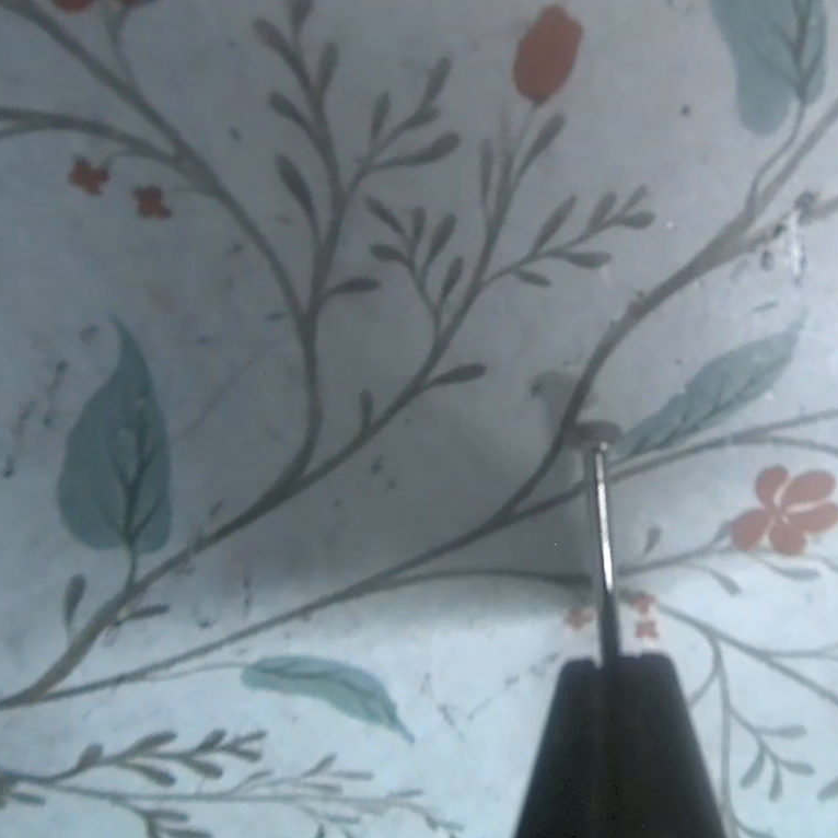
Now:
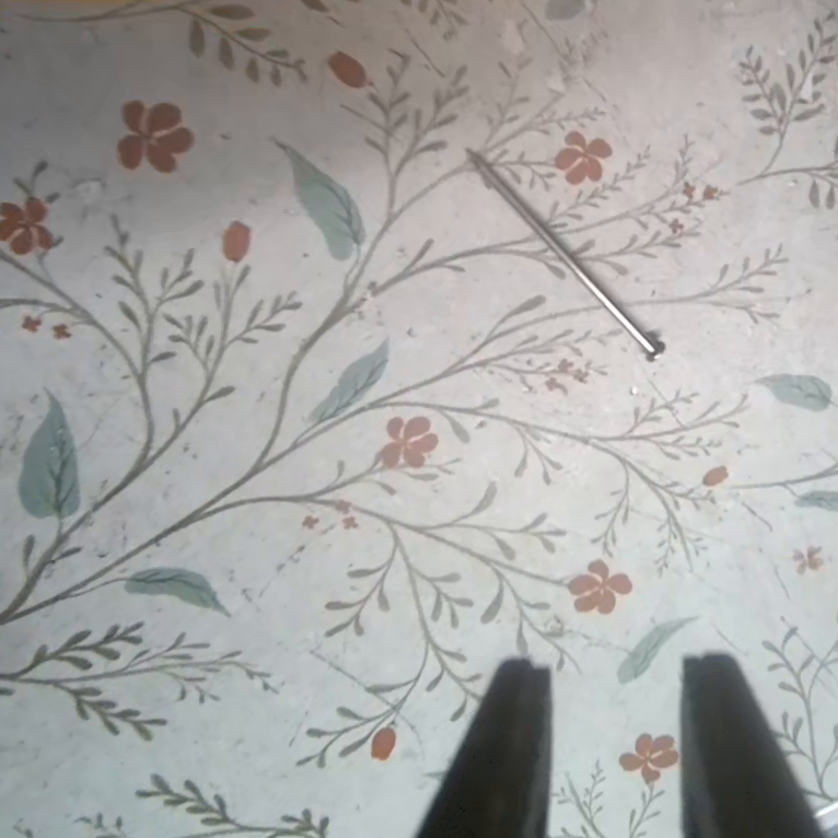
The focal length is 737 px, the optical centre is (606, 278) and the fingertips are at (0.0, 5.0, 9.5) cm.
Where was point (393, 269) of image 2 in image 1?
out of view
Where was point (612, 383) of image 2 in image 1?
out of view
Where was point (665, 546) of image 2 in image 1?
out of view
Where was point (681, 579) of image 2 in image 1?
out of view
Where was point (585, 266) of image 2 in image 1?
out of view
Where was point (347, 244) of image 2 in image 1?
[780, 99]
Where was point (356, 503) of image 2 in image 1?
[664, 600]
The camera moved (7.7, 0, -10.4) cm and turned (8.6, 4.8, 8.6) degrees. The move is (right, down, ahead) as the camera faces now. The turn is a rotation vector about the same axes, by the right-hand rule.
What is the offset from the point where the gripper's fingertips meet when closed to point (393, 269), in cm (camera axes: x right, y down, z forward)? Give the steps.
In image 1: out of view, so can't triangulate
Depth by eye ≈ 19.5 cm
Right of the camera = (x − centre x) × depth ÷ focal length = (393 − 606) × 19.5 ÷ 737 = -5.6 cm
Down from the camera = (y − centre y) × depth ÷ focal length = (269 − 278) × 19.5 ÷ 737 = -0.2 cm
Offset = (right, down, depth) − fingertips = (-5.6, -0.2, 19.5) − (0.0, 5.0, 9.5) = (-5.6, -5.2, 10.0) cm
Would the fingertips close on that exact spot? no
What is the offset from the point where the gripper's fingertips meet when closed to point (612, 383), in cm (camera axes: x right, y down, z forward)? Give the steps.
In image 1: out of view, so can't triangulate
Depth by eye ≈ 21.4 cm
Right of the camera ≈ 0.2 cm
Down from the camera ≈ 2.8 cm
Offset = (right, down, depth) − fingertips = (0.2, 2.8, 21.4) − (0.0, 5.0, 9.5) = (0.2, -2.2, 11.9) cm
Would the fingertips close on that exact spot? no
